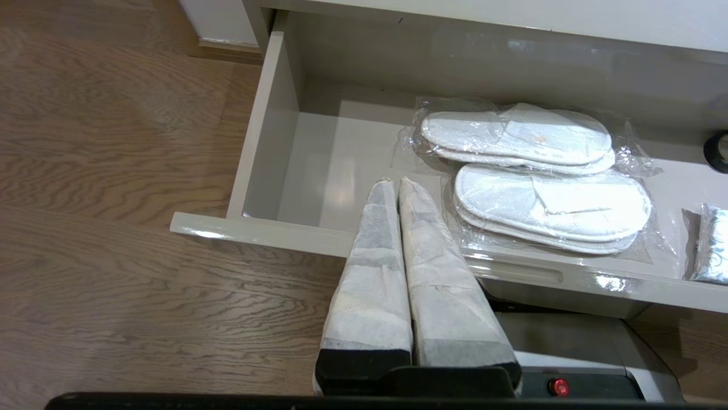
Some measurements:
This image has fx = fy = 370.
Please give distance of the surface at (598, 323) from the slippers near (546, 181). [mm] 308 mm
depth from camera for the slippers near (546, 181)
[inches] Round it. 21 in
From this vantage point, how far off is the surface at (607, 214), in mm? 512 mm
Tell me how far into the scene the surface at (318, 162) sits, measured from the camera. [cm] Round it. 58 cm
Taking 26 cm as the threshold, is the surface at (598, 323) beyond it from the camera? yes
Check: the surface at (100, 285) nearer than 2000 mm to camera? yes
